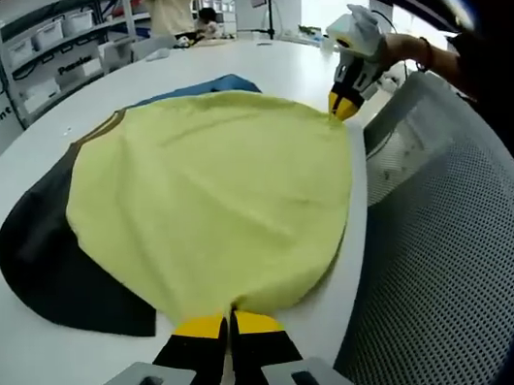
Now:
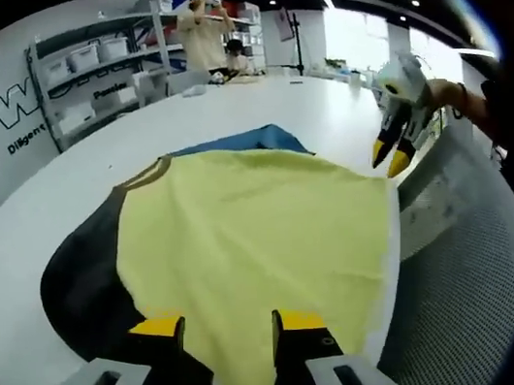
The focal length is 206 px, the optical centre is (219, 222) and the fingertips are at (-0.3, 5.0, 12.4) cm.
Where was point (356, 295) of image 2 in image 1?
[318, 219]
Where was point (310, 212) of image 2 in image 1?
[263, 142]
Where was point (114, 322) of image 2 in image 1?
[64, 267]
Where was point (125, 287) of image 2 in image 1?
[72, 230]
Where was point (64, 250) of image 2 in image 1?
[20, 207]
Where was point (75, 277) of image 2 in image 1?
[29, 231]
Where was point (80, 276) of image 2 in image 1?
[33, 229]
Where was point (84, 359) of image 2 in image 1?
[36, 312]
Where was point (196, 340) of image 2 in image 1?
[141, 278]
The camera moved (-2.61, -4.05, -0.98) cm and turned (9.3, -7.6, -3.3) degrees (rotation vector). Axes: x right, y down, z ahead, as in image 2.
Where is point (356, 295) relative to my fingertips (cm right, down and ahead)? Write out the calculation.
In image 1: (318, 219)
Lens distortion: too large to triangulate
Depth by eye ≈ 16.4 cm
Right of the camera ≈ 13.8 cm
Down from the camera ≈ 7.4 cm
Offset = (right, down, depth) - fingertips = (13.8, 7.4, 16.4) - (-0.3, 5.0, 12.4) = (14.1, 2.4, 4.0) cm
Between the fingers? no
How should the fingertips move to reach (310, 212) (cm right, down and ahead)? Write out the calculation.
In image 1: (263, 142)
Lens distortion: too large to triangulate
Depth by eye ≈ 25.0 cm
Right of the camera ≈ 12.0 cm
Down from the camera ≈ -1.2 cm
Offset = (right, down, depth) - fingertips = (12.0, -1.2, 25.0) - (-0.3, 5.0, 12.4) = (12.3, -6.2, 12.6) cm
Between the fingers? no
